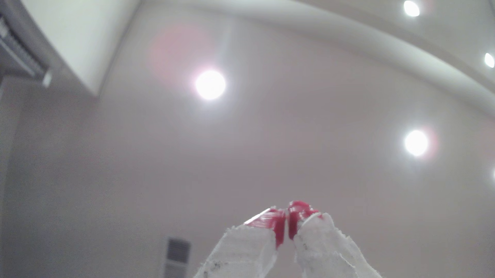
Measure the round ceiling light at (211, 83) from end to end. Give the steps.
Real size ~ 11.5 cm
Endpoints: (196, 90), (224, 79)
Apparent size = sqrt((224 - 196)**2 + (90 - 79)**2) = 30 px
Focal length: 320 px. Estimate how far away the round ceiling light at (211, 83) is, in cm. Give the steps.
Depth = focal length * real size / apparent size = 320 * 11.5 / 30 = 122.7 cm
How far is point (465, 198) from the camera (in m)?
1.291
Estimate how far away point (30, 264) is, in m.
0.920
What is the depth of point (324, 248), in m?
0.083
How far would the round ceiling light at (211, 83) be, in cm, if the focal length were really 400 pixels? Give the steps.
Depth = focal length * real size / apparent size = 400 * 11.5 / 30 = 153.3 cm
